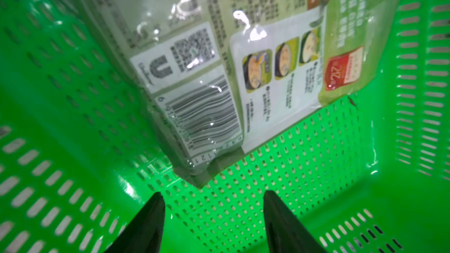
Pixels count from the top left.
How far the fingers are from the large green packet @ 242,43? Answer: 0.080 m.
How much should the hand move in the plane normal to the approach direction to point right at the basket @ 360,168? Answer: Right 0.143 m and down 0.037 m.
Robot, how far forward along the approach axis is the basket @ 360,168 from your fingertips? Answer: 0.058 m.
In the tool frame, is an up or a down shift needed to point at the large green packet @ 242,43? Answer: Up.
